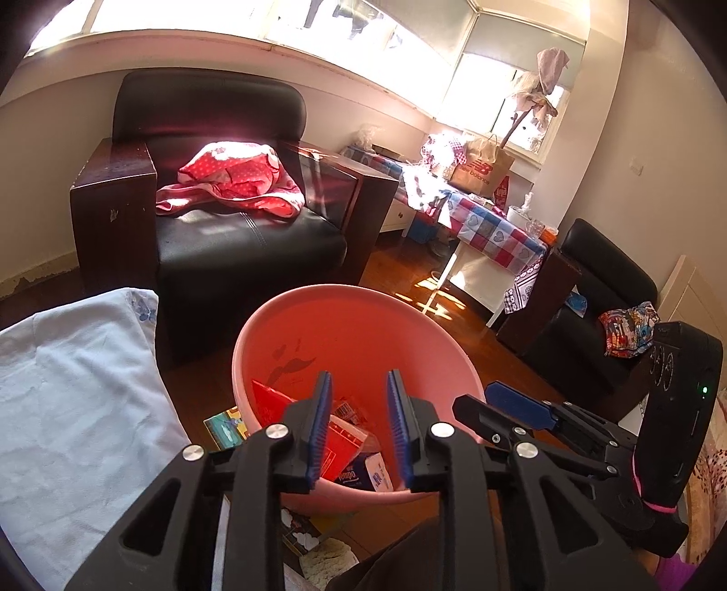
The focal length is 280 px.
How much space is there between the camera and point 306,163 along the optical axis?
0.869m

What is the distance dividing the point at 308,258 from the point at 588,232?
1651mm

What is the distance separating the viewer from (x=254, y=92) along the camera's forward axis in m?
0.775

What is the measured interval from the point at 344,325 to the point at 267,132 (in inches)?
38.70

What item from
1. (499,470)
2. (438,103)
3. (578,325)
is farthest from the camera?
(438,103)

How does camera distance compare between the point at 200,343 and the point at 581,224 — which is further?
the point at 581,224

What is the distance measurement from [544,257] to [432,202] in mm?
630

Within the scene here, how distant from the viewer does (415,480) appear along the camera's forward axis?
6.8 centimetres

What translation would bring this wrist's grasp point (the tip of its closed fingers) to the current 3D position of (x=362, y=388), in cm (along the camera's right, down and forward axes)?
(0.2, 7.3, 23.7)

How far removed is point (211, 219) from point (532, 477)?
77.3 cm

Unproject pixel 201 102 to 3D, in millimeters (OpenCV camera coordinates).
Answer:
(-555, -713, 653)

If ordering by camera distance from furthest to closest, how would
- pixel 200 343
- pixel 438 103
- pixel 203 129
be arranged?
pixel 438 103
pixel 203 129
pixel 200 343

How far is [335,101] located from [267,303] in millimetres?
1511

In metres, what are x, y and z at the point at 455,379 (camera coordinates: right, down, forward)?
(0.098, 0.074, 0.274)

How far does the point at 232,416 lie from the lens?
371mm

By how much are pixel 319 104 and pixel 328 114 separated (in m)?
0.097

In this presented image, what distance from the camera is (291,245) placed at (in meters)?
0.715

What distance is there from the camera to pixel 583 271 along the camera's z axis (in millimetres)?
1287

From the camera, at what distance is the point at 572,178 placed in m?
1.228

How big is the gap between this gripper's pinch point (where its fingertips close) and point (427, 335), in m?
0.191

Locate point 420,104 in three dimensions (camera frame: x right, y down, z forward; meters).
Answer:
(0.444, -1.528, 1.661)

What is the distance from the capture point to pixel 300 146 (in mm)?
929

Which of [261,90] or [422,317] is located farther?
[261,90]

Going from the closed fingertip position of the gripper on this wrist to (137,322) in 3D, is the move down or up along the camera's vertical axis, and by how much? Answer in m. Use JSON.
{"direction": "up", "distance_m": 0.022}

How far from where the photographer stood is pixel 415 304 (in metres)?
1.340

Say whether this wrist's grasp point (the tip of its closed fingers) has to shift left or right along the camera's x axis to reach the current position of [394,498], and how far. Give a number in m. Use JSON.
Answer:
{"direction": "right", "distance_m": 0.020}
